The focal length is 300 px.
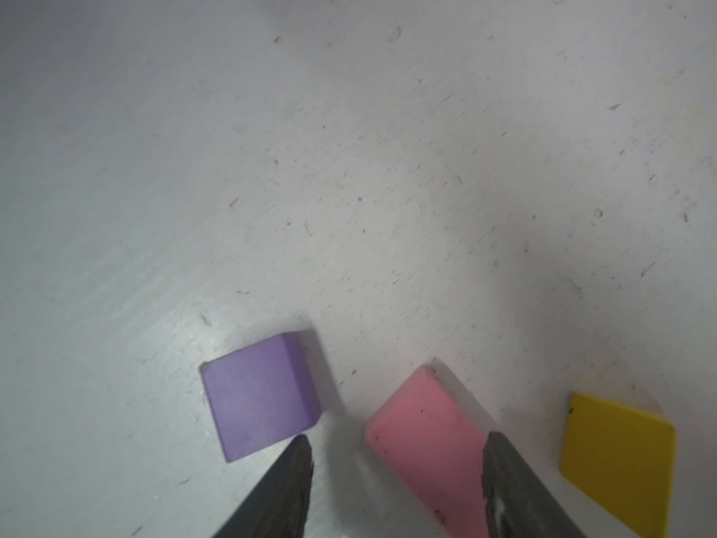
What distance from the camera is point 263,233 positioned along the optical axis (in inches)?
4.63

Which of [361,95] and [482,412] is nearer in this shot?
[482,412]

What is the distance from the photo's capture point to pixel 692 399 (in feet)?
0.32

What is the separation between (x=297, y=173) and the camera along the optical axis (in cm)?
12.1

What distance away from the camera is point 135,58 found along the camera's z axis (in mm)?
132

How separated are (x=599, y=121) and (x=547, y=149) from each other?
2.6cm

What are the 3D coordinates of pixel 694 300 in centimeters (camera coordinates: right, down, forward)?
(13.2, 1.1, 10.2)

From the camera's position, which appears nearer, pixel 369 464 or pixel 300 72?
pixel 369 464

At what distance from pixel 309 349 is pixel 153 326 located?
5.6 centimetres

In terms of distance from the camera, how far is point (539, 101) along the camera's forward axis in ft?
0.40

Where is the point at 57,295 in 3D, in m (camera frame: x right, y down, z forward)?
(-0.105, 0.009, 0.119)

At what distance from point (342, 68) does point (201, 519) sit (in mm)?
164

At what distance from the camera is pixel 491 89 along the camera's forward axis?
12.2 centimetres

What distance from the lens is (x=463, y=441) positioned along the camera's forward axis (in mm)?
88

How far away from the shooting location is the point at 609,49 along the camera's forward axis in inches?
4.82

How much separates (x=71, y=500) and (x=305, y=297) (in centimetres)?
9.8

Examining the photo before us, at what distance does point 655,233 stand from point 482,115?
8.2 cm

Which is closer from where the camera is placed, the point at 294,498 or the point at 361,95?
the point at 294,498

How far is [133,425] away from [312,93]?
5.18 inches

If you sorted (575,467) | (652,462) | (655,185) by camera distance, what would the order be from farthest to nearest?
(655,185) > (575,467) > (652,462)

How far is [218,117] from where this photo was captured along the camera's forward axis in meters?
0.13

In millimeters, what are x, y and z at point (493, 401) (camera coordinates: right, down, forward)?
(49, 45, 102)

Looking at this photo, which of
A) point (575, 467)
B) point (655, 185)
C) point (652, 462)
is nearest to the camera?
point (652, 462)
